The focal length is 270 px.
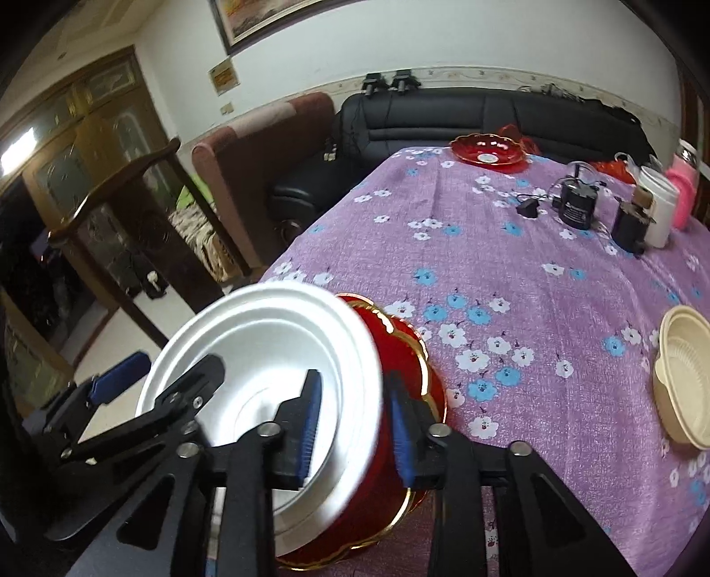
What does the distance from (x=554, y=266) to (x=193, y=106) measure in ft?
10.043

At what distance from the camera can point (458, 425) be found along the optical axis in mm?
173

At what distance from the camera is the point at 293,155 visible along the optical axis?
1.303 metres

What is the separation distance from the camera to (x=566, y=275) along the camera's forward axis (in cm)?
23.1

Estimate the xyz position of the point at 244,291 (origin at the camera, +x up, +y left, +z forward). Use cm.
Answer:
(1.0, 6.6, 16.2)

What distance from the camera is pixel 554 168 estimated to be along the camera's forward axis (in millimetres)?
384

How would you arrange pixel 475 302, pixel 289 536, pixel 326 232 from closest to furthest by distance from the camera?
pixel 289 536, pixel 475 302, pixel 326 232

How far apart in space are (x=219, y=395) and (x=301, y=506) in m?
0.106

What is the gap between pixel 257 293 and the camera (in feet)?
0.526

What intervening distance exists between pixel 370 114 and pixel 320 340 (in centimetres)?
152.9

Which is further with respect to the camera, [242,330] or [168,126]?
[168,126]

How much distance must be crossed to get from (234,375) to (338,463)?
106 mm

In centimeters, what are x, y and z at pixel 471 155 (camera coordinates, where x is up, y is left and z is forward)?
(32.3, -25.8, 47.7)

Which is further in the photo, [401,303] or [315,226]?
[315,226]

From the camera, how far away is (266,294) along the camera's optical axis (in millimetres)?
159

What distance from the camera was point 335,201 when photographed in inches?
48.96

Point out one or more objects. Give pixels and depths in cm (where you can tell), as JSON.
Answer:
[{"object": "red gold-rimmed dish", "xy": [403, 359], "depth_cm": 13.9}, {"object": "cream bowl", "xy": [686, 377]}, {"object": "purple flowered desk", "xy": [510, 249], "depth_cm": 27.9}]

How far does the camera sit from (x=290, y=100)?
1.220 meters
